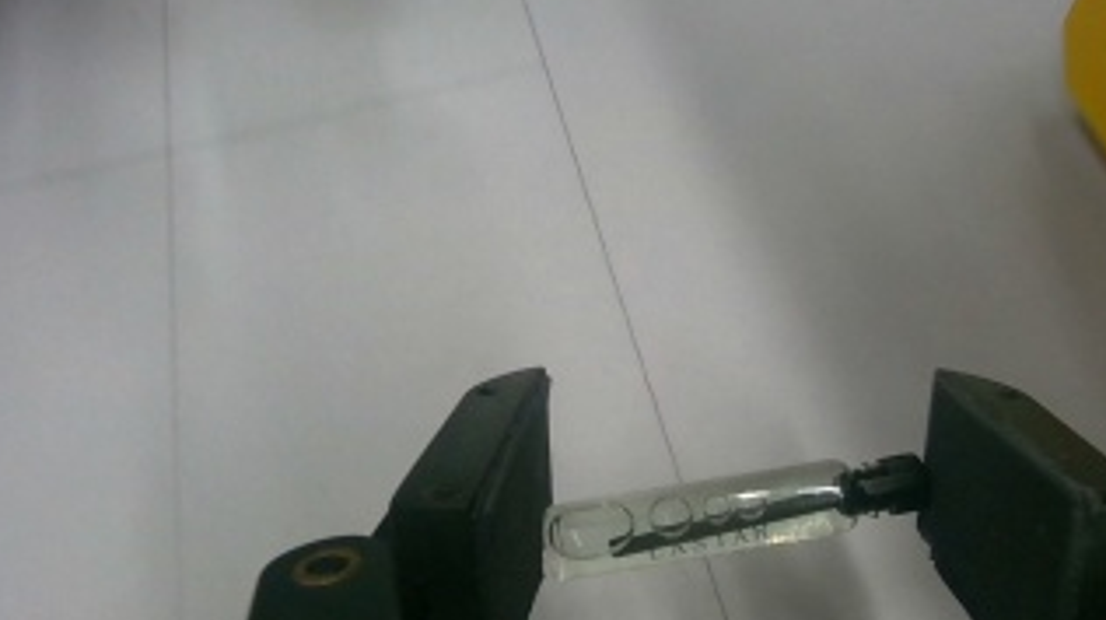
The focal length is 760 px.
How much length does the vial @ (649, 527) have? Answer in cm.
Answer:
3.3cm.
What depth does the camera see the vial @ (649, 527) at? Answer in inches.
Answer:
3.3in.
